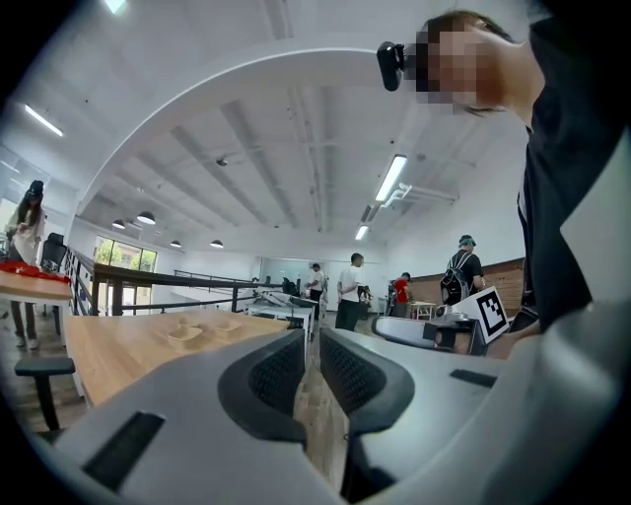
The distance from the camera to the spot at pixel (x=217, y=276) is 5.9 m.
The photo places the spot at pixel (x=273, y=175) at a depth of 3.5 m.
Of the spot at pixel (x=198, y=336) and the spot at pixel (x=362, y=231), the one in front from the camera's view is the spot at pixel (x=198, y=336).
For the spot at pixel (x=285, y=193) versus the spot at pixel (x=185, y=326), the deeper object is the spot at pixel (x=285, y=193).
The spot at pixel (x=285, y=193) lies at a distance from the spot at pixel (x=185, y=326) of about 4.3 m.
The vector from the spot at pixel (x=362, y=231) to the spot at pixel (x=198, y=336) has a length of 4.7 m.
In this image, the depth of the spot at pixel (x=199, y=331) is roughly 0.6 m.
